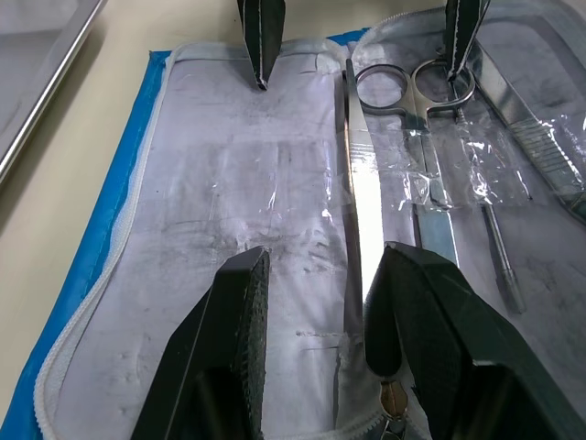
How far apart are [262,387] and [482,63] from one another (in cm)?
13.2

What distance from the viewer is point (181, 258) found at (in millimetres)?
111

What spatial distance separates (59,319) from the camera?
0.103 meters

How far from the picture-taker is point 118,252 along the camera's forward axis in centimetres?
11.3

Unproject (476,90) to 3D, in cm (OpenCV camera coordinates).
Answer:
(6.7, -4.7, 13.2)

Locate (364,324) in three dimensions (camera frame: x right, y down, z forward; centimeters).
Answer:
(1.8, 2.7, 9.1)

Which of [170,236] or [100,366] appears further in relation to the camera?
[170,236]

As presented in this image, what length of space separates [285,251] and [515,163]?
77mm

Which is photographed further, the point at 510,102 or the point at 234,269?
the point at 510,102

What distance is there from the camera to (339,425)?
8.3 cm

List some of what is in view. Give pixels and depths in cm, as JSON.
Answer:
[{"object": "instruments", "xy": [368, 188], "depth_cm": 11.3}]

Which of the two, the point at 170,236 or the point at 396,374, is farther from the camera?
the point at 170,236

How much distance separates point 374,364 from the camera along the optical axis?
0.086 metres

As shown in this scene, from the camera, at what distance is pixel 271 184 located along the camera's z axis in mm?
121

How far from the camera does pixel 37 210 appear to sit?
14.5 centimetres

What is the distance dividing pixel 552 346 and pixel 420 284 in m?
0.044

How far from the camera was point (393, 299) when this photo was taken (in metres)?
0.088

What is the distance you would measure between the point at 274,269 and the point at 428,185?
0.178ft
